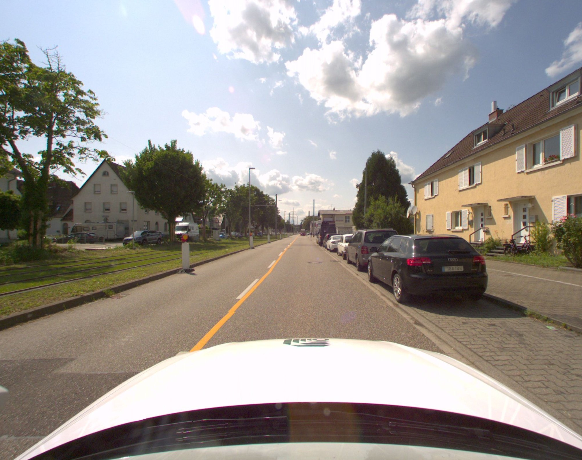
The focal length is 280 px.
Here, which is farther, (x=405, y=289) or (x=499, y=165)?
(x=499, y=165)

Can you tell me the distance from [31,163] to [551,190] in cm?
2877

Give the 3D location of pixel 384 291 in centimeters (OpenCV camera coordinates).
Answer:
(239, 155, 700)

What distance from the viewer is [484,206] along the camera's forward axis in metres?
16.9

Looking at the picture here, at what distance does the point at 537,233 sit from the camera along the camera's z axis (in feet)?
41.2

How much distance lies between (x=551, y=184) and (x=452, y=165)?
848 centimetres

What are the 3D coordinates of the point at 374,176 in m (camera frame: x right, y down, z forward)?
(12.08, -7.57, 39.71)

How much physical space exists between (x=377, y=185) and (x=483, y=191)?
2234cm

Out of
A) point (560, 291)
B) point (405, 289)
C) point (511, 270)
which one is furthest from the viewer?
point (511, 270)

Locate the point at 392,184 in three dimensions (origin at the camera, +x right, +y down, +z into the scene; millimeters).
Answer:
(14792, -6446, 40041)

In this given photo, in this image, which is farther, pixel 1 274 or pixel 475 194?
pixel 475 194

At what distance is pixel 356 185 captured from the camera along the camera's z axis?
42.4 m

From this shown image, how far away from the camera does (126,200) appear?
150 ft

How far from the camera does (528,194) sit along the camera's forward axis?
13493 mm

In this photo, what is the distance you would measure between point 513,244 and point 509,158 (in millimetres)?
5057

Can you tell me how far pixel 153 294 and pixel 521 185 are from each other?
17213mm

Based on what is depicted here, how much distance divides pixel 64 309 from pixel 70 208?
63932 millimetres

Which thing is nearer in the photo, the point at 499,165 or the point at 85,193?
the point at 499,165

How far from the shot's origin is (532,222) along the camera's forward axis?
13.2 metres

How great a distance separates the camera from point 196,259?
15619 millimetres

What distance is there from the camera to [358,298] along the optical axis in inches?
251

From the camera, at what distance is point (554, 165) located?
474 inches

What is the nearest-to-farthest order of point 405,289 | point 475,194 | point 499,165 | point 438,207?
point 405,289 < point 499,165 < point 475,194 < point 438,207
